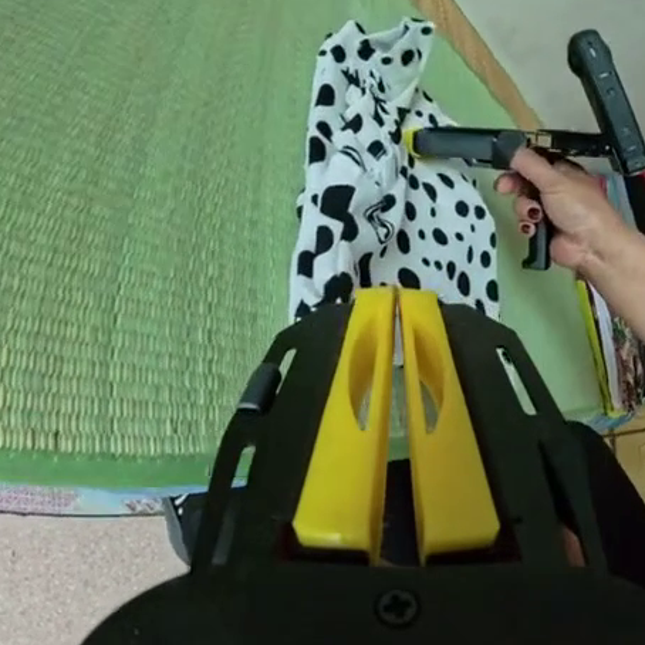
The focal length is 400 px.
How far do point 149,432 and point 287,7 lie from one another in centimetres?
41.8

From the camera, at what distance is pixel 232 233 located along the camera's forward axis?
24.3 cm

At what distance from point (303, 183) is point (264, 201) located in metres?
0.04

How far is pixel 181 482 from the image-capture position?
177mm

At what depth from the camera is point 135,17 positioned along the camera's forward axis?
220 millimetres

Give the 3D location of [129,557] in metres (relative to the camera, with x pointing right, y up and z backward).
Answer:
(-0.361, -0.415, -0.613)

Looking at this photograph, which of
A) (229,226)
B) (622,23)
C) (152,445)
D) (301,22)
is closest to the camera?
(152,445)

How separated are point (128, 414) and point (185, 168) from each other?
145 millimetres

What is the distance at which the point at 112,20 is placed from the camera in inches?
8.14

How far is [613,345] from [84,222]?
1.07 metres

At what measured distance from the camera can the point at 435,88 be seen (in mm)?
551

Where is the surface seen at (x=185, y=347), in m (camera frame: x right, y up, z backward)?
(-0.071, -0.013, -0.202)

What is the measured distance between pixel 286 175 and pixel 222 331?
136 mm

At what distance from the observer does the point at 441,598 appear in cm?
4.8

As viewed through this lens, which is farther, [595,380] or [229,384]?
[595,380]

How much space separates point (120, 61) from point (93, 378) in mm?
194

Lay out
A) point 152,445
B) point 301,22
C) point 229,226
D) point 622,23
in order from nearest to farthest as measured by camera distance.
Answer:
point 152,445 → point 229,226 → point 301,22 → point 622,23

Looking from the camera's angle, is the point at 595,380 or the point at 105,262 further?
the point at 595,380

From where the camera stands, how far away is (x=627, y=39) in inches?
31.65

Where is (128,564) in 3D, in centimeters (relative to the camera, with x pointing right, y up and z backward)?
(-36.4, -42.7, -60.7)

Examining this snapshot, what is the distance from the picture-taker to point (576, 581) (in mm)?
44

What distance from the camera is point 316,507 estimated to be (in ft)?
0.22

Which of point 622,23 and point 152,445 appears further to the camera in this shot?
point 622,23
